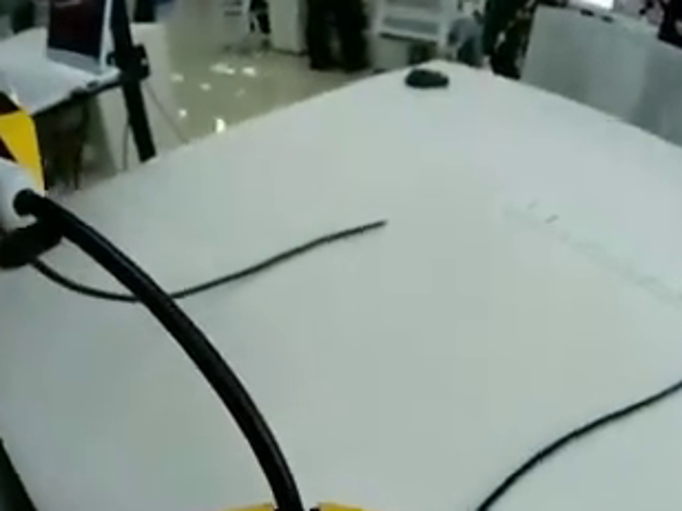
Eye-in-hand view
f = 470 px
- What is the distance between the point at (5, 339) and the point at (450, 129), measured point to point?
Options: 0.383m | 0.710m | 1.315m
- 0.710m
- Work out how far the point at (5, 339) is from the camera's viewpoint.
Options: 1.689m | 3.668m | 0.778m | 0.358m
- 0.358m
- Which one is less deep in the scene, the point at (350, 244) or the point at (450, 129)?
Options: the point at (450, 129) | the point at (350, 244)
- the point at (350, 244)
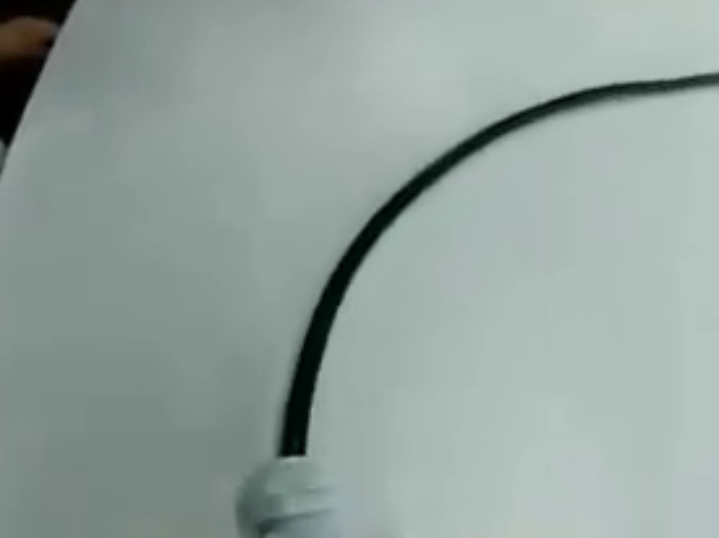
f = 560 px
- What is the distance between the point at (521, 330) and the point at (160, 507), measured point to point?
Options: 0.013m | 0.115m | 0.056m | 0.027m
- 0.115m
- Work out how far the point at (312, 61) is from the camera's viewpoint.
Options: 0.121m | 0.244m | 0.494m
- 0.244m
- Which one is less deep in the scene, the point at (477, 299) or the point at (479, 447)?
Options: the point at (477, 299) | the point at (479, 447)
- the point at (479, 447)
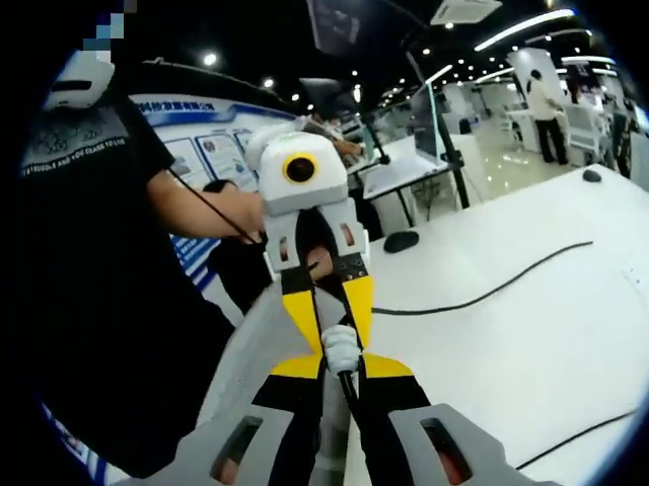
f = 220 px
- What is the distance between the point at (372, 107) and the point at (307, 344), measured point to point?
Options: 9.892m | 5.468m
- 5.468m
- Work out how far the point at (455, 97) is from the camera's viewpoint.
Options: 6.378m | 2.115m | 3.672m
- 3.672m
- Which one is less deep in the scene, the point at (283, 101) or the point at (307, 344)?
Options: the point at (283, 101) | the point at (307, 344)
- the point at (307, 344)
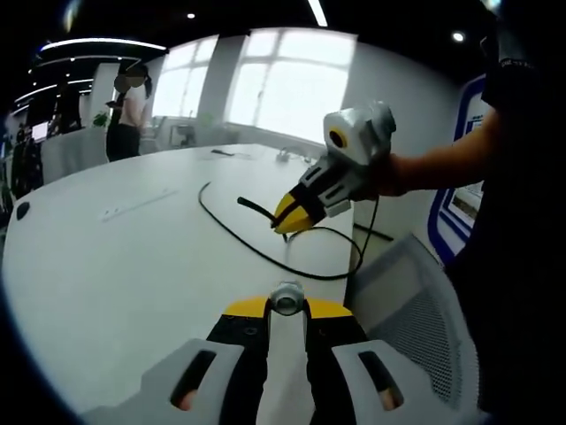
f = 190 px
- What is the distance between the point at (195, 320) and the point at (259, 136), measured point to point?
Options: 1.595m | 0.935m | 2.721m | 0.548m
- 2.721m
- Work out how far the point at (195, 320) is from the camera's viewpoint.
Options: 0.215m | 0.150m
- 0.215m
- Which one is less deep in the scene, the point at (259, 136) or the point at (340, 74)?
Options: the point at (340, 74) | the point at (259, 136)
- the point at (340, 74)
